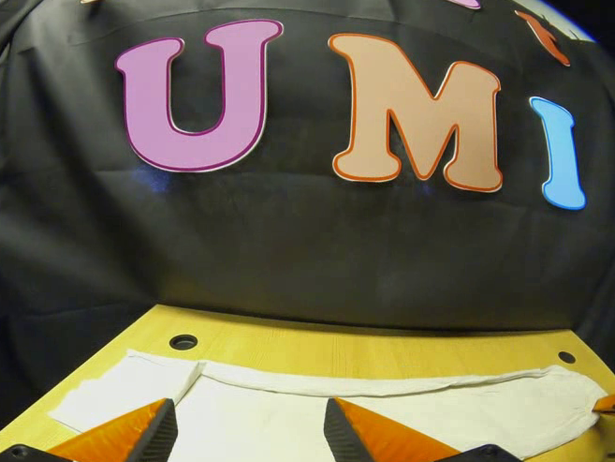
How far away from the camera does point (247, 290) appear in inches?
21.69

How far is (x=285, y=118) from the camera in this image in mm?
447

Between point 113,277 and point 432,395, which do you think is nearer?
point 432,395

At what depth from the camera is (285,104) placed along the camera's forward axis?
44.0cm

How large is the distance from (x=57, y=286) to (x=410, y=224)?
73.7 centimetres

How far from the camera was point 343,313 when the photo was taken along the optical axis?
553 millimetres

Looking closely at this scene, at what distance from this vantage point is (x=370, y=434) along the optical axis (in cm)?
9.4

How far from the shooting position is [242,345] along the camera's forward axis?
0.497 metres

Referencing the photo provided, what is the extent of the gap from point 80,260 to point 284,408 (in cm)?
53.5

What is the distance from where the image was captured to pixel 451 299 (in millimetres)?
528

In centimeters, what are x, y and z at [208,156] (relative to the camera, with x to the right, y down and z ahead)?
(-15.8, -14.6, 46.7)

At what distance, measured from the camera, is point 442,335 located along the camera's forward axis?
0.563 metres

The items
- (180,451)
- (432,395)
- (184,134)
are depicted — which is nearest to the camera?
(180,451)

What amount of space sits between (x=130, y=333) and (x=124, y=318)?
3.58 inches

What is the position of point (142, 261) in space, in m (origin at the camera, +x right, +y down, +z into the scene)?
(-0.334, 0.063, 0.542)

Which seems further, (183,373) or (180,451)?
(183,373)

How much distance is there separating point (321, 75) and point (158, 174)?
33.9 centimetres
